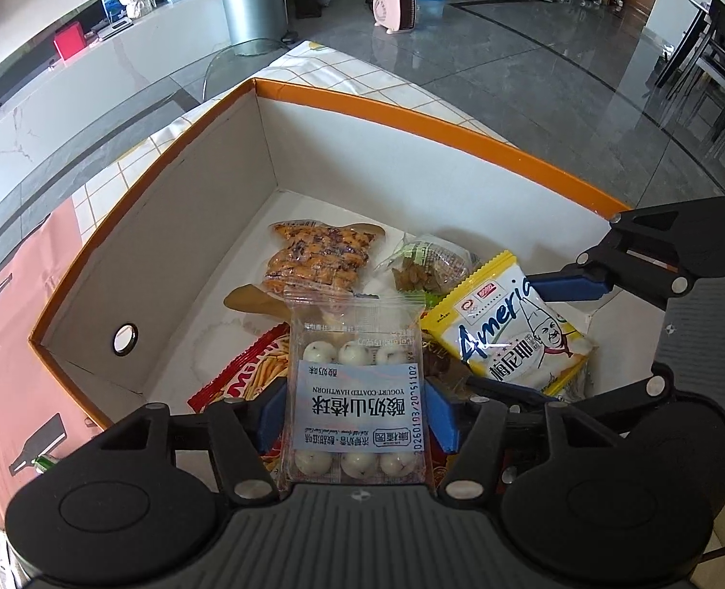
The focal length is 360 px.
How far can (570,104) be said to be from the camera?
1099 millimetres

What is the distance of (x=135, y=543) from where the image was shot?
38 millimetres

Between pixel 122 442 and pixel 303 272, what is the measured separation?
175 mm

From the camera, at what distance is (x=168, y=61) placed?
1107 millimetres

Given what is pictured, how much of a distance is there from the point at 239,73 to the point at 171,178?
1.270m

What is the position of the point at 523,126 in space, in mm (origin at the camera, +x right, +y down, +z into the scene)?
(527, -552, 1000)

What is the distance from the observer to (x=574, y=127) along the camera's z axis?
1025 millimetres

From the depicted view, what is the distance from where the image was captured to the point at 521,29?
1.453 meters

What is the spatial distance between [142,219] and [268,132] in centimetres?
11.9

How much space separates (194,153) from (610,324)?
0.293m

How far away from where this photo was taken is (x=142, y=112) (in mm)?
1041

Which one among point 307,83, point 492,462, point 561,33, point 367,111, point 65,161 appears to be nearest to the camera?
point 492,462

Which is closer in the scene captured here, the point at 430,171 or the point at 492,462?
the point at 492,462

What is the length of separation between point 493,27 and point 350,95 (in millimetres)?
1896

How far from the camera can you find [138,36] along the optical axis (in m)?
0.925

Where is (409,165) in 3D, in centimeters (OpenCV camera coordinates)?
(3.1, -8.4, 22.4)

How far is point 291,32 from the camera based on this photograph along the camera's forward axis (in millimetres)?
1226

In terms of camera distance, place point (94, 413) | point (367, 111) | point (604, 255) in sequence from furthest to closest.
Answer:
point (367, 111) → point (604, 255) → point (94, 413)

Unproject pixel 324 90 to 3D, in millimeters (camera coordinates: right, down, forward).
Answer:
(-23, -126, 195)

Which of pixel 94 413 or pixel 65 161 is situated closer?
pixel 94 413

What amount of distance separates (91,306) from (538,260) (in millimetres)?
286

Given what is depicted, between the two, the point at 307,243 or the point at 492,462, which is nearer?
the point at 492,462

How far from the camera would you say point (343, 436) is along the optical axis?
13.2 cm
